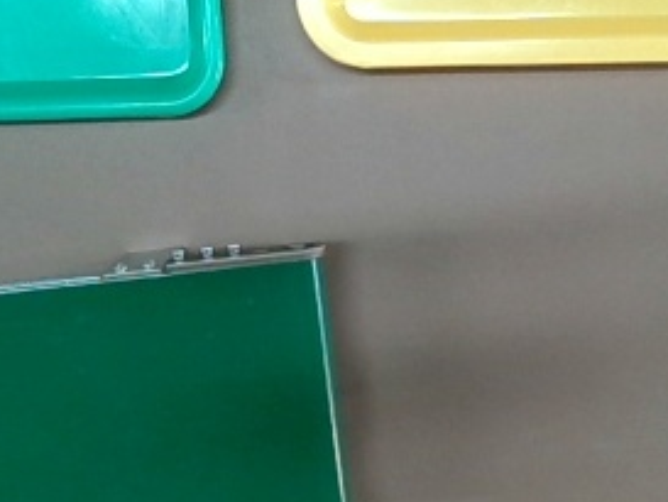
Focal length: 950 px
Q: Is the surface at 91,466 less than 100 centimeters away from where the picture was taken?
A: Yes
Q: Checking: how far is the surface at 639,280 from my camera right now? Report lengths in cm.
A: 55.1 centimeters
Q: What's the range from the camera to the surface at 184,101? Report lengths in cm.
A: 52.1 centimeters
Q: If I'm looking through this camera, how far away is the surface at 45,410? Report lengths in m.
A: 0.504 meters
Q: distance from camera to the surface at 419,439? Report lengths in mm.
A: 575 millimeters
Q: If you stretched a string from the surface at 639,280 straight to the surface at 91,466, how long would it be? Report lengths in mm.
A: 328 millimeters
